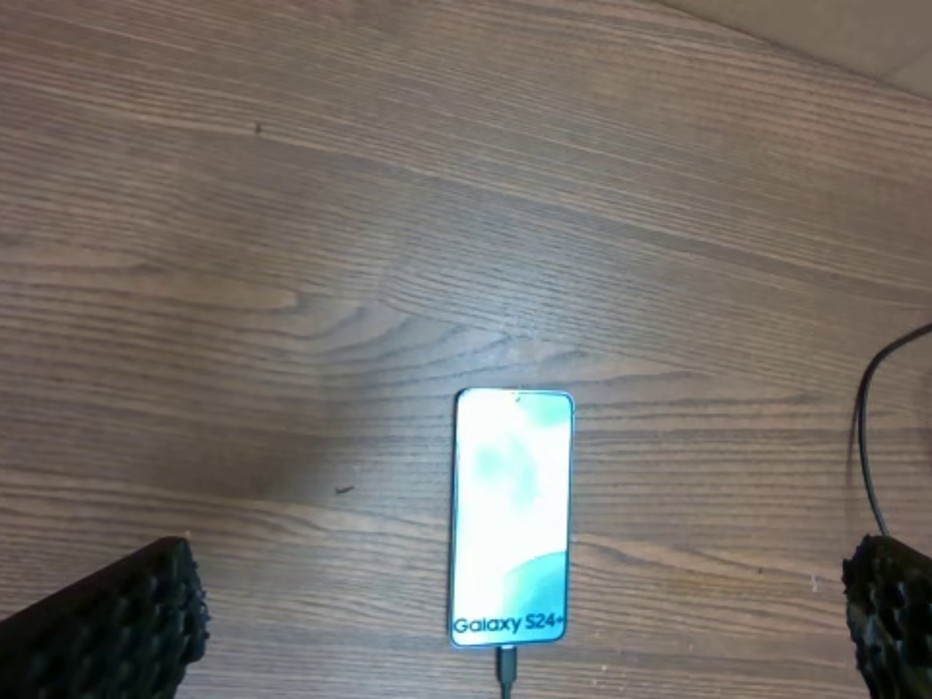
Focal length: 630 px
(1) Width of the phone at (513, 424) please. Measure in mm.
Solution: 74 millimeters.
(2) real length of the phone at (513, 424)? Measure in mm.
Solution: 155 millimeters.
